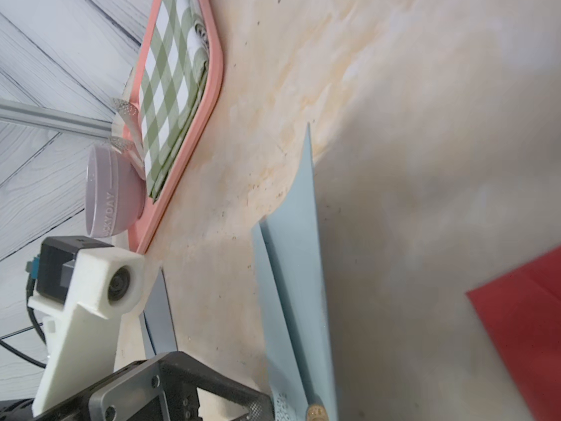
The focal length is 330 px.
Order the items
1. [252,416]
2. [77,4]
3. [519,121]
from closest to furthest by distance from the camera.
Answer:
[519,121] → [252,416] → [77,4]

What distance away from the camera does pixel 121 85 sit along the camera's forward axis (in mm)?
615

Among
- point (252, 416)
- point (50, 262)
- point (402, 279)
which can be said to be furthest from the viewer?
point (252, 416)

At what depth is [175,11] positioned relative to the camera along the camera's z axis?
0.31m

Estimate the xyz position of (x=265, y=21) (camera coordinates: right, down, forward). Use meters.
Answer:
(-0.010, -0.108, 0.223)

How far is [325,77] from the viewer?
0.17m

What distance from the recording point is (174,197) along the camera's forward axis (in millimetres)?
345

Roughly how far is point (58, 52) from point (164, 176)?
382 mm

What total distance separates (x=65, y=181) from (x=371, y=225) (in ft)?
2.37

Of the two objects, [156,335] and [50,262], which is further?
[156,335]

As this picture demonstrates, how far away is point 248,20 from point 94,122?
0.60m

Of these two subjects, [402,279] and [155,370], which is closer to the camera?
[402,279]

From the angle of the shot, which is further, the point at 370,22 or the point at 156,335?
the point at 156,335

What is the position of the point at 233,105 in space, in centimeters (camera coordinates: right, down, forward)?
(-3.5, -6.9, 24.9)

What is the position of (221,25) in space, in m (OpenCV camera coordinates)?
(-0.047, -0.132, 0.276)

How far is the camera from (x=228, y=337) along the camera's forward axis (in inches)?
9.15

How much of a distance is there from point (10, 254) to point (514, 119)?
2.538 ft

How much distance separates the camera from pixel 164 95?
0.34 m

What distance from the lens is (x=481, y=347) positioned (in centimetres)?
10.4

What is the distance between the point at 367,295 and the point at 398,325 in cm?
1.7

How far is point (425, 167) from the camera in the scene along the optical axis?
12.6cm

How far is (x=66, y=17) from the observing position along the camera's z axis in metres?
0.49

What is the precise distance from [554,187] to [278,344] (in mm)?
129
